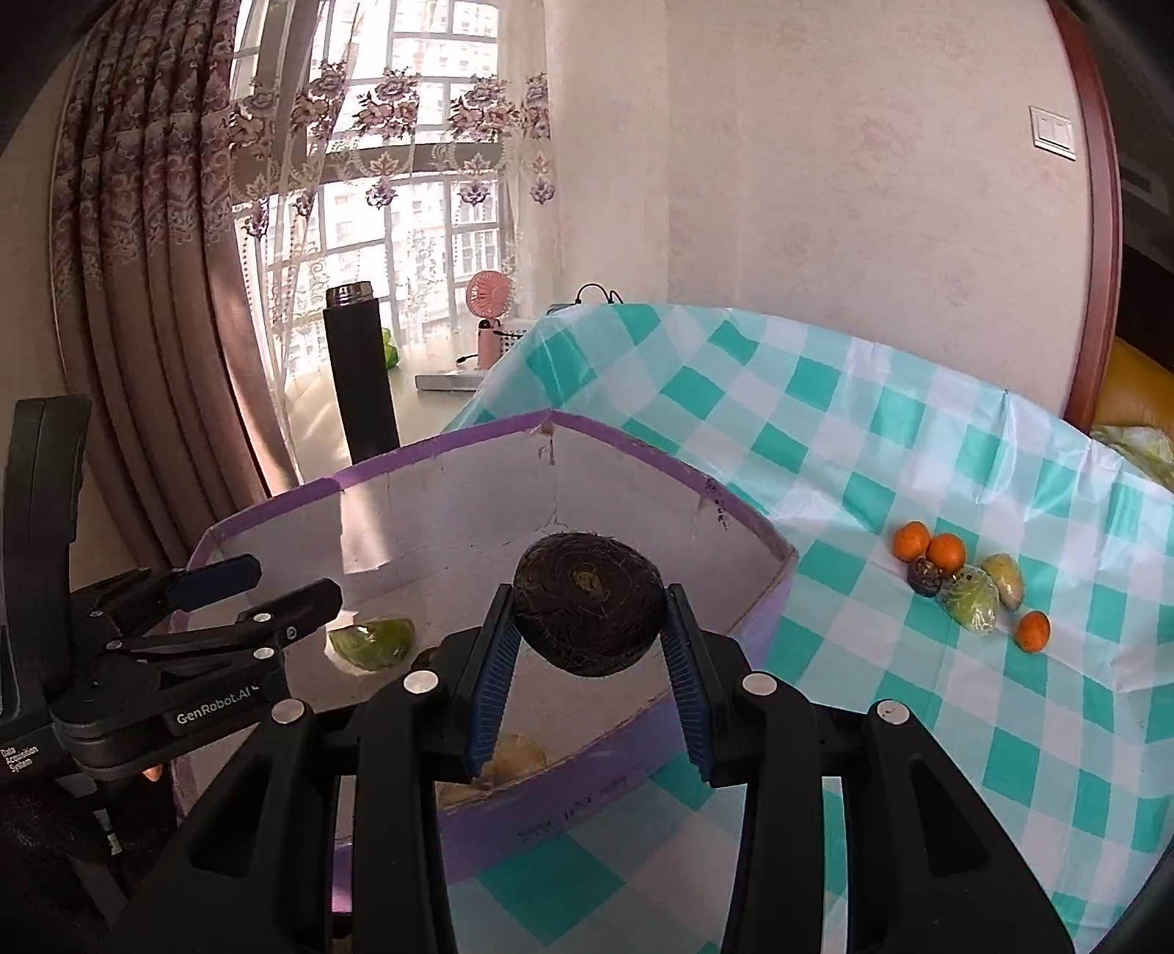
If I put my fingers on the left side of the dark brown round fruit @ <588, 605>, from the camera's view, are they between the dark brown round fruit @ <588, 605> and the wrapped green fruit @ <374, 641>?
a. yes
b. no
a.
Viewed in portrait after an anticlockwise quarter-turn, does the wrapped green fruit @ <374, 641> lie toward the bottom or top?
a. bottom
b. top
a.
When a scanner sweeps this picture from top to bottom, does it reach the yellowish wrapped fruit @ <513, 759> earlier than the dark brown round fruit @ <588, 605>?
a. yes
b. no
b.
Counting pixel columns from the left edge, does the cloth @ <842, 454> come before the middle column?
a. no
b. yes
a.
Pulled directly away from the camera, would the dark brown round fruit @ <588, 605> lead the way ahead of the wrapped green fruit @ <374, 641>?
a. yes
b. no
b.
